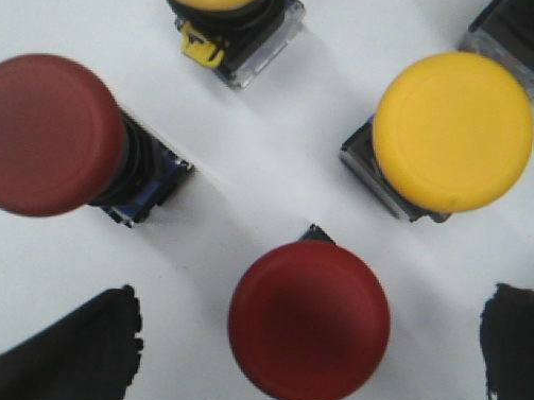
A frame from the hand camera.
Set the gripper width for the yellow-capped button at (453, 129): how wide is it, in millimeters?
39mm.
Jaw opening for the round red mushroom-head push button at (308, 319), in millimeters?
38mm.
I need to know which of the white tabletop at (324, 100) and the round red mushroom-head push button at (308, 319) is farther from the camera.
The white tabletop.
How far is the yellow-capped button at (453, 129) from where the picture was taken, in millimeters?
124mm.
